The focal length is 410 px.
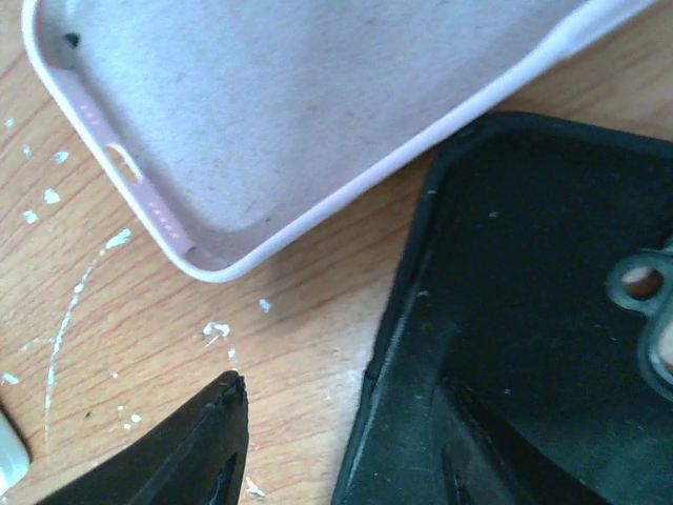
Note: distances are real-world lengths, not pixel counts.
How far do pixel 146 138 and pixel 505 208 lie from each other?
82mm

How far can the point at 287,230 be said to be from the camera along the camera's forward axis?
87 mm

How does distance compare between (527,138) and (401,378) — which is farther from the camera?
(401,378)

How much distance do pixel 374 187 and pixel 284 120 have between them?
2.4cm

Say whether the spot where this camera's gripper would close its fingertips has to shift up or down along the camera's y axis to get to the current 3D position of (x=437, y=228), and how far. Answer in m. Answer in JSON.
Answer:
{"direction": "up", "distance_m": 0.037}

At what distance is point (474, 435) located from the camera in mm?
69

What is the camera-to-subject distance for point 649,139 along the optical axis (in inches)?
2.68

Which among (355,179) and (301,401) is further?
(301,401)

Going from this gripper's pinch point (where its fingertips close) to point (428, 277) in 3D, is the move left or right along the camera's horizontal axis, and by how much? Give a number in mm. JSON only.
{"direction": "right", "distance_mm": 18}

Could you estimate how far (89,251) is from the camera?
0.396ft

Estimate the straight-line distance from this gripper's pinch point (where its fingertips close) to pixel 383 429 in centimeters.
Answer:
1.7

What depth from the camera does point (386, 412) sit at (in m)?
0.101

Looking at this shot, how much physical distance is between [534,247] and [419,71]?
3.9 cm

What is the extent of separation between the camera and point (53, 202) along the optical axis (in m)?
0.119

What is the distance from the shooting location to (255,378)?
0.383 ft

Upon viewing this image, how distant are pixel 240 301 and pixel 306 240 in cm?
2.7

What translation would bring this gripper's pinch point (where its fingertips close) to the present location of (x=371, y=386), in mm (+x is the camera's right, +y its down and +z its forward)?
(7, 1, 7)

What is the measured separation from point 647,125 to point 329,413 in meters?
0.096

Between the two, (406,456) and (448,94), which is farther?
(406,456)

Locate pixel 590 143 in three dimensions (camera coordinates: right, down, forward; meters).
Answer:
(0.044, -0.018, 0.070)

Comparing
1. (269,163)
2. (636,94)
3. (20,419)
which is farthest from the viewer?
(20,419)

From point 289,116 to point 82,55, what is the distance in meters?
0.054

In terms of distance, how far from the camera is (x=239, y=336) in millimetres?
114

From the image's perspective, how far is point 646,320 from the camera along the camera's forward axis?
0.252 ft

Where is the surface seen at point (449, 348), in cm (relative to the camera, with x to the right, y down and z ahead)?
(2.5, 2.2, 9.1)

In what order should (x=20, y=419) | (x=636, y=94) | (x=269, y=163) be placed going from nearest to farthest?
(x=636, y=94) → (x=269, y=163) → (x=20, y=419)

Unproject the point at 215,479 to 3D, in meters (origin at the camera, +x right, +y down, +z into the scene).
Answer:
(-0.023, 0.044, 0.078)
